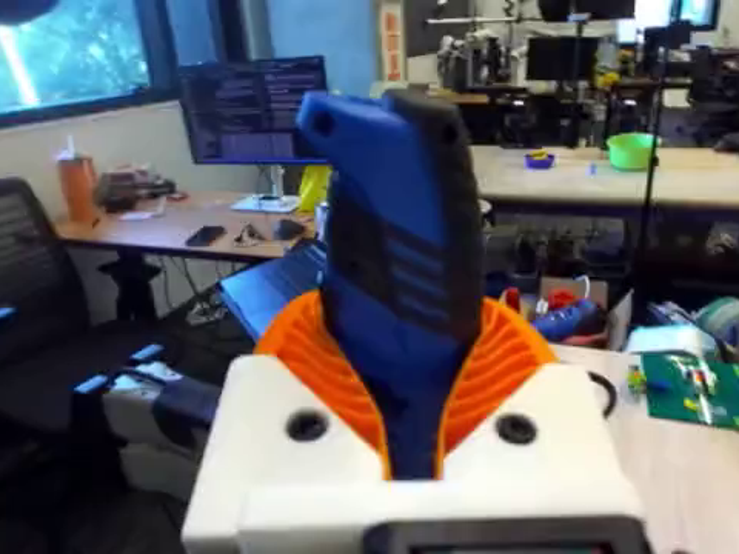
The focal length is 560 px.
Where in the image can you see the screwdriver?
(396, 200)

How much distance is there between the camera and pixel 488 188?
2.528 metres

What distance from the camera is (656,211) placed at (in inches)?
87.29

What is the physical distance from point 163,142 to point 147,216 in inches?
42.87

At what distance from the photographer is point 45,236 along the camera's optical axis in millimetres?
2153

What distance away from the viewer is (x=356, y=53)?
153.02 inches

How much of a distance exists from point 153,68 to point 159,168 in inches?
22.54

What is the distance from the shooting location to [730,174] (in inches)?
96.25

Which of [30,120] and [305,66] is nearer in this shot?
[305,66]

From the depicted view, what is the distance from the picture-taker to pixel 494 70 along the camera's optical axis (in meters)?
5.486

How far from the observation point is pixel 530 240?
3035 millimetres

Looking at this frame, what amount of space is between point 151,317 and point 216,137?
2.646ft

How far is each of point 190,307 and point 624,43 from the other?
4.747 metres

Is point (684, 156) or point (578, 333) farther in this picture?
point (684, 156)

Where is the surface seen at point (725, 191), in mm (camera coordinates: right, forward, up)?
(1438, 2205, 345)

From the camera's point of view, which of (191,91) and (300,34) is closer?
(191,91)

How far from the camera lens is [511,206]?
2411 mm

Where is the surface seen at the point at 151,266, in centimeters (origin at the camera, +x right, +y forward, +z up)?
(-87.9, 231.0, 4.0)
